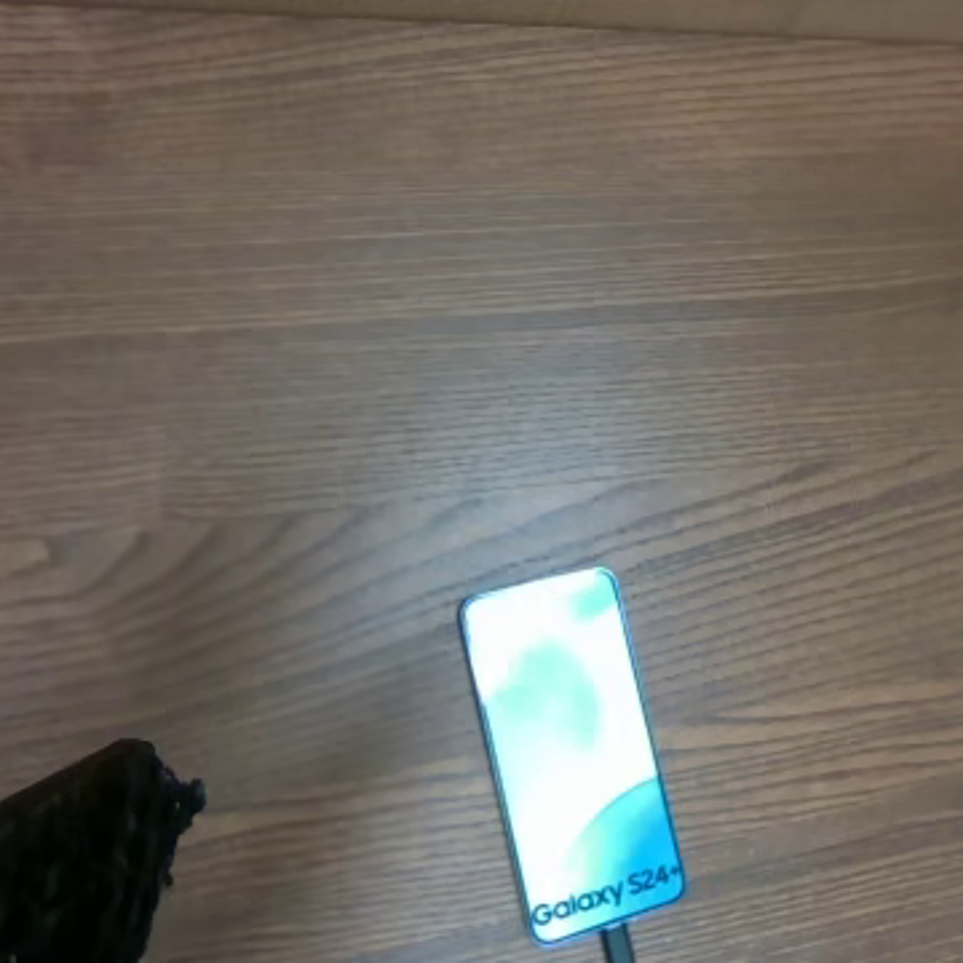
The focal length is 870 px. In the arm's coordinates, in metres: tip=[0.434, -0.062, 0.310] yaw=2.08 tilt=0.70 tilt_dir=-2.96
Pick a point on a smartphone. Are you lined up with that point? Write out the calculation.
Smartphone: pixel (579, 779)
Where the gripper would land if it went straight down: (408, 693)
Gap right in the picture ≈ 0.078 m
Gap up in the picture ≈ -0.038 m
Picture right, in the arm's axes = (cos(yaw), sin(yaw)) = (cos(2.08), sin(2.08)) = (-0.487, 0.873)
Picture up, in the arm's axes = (-sin(yaw), cos(yaw)) = (-0.873, -0.487)
Move = gap right × picture right + gap up × picture up = 0.078 × (-0.487, 0.873) + (-0.038) × (-0.873, -0.487) = (-0.005, 0.087) m
Target = tip + move = (0.434, -0.062) + (-0.005, 0.087) = (0.429, 0.025) m
Distance to move = √((-0.005)² + 0.087²) = 0.087 m
Lined up (within 0.02 m)? 0.087 ≥ 0.02, so no
